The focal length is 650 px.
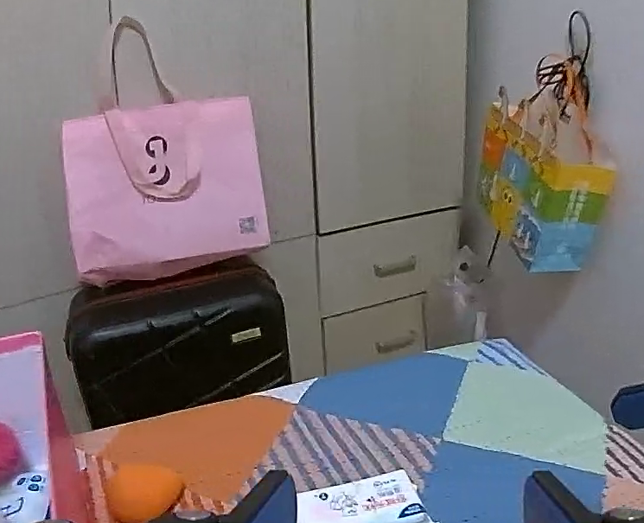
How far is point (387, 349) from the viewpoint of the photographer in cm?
146.2

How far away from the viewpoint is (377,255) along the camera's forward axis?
4.463ft

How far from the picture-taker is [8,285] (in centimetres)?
105.2

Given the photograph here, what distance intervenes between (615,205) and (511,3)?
1.545ft

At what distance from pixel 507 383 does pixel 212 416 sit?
25.0 cm

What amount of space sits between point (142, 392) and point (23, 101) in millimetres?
516

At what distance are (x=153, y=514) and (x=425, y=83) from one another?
107.2cm

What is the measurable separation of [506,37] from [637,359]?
2.168 ft

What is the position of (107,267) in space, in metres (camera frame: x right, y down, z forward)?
(-0.334, 0.003, 0.967)

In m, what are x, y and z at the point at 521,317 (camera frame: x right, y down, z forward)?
(0.405, 0.111, 1.268)

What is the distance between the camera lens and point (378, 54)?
1202mm

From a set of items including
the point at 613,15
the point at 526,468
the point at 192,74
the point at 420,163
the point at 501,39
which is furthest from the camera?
the point at 420,163

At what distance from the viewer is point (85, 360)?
0.936 metres

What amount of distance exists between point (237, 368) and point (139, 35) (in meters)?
0.577

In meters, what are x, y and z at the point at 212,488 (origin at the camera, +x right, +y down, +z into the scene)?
(-0.079, 0.155, 0.424)

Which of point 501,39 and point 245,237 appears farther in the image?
point 501,39

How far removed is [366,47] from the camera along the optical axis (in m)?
1.186

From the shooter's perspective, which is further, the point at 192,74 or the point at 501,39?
the point at 501,39

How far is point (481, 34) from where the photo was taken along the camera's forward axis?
4.139 feet

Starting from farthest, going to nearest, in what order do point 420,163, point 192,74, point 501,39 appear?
1. point 420,163
2. point 501,39
3. point 192,74

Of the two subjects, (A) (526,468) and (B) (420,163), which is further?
(B) (420,163)

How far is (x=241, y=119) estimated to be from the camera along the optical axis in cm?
104.2

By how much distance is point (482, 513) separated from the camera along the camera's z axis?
1.262 feet
